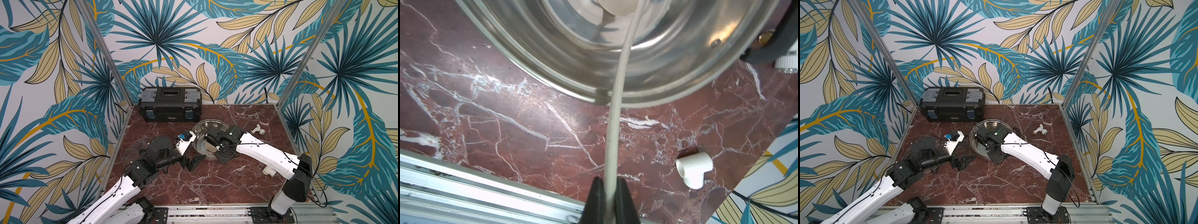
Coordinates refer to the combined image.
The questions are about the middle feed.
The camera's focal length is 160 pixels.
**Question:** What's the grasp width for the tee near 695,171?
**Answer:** 6.7 cm.

